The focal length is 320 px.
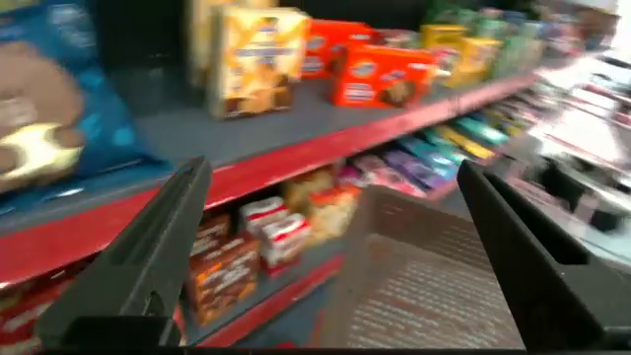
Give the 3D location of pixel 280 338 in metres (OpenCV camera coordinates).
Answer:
(-0.119, 0.578, 1.145)

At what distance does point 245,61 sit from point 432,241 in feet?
1.36

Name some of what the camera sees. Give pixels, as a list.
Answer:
- grey wire-mesh basket [424,296]

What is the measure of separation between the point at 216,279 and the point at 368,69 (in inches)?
20.11

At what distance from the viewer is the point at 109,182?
33.0 centimetres

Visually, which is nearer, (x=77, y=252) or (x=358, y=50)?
(x=77, y=252)

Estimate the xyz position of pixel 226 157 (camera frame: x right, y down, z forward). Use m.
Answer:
(-0.113, -0.024, 0.418)

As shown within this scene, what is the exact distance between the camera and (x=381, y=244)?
0.56 meters

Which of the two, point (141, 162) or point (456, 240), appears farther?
point (456, 240)

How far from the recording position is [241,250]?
69.7 cm

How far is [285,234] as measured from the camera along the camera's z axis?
31.60 inches

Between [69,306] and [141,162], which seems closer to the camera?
[69,306]

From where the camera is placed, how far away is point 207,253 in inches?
26.11

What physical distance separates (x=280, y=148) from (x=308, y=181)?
0.43 metres

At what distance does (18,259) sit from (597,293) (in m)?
0.37

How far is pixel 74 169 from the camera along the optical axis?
0.958 feet

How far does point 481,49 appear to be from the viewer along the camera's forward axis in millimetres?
870

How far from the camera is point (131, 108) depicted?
0.46m
